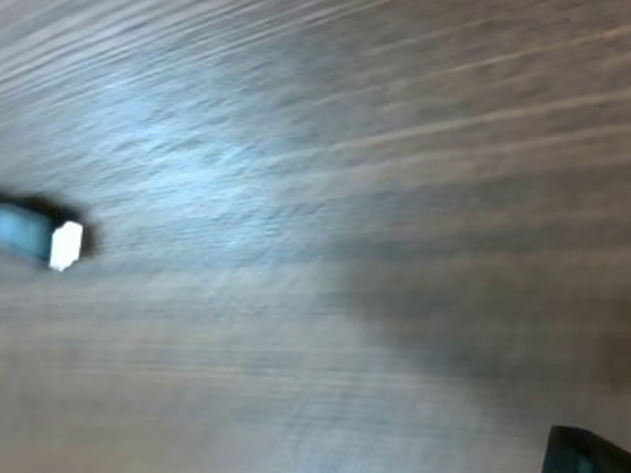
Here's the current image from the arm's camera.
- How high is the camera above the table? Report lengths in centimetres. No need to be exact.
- 11 cm.
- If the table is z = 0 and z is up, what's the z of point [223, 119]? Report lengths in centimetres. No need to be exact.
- 0 cm.
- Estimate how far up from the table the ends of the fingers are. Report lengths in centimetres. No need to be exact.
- 4 cm.
